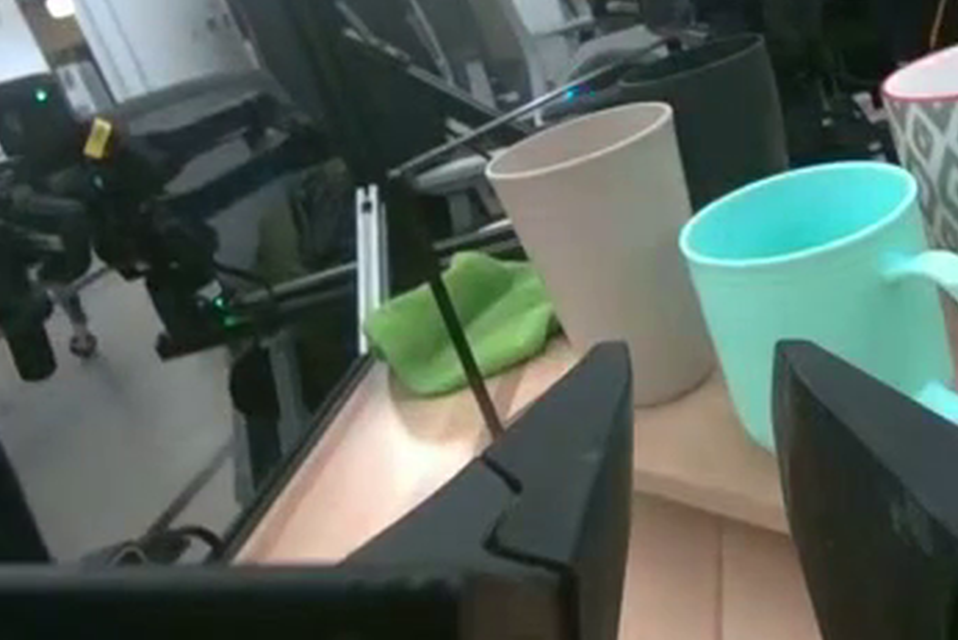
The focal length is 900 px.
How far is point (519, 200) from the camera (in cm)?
37.3
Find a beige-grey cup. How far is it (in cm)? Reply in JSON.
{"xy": [591, 181], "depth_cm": 36.1}
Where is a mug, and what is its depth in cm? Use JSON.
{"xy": [818, 267], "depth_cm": 28.5}
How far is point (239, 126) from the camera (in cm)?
92.8
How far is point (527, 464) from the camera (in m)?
0.072
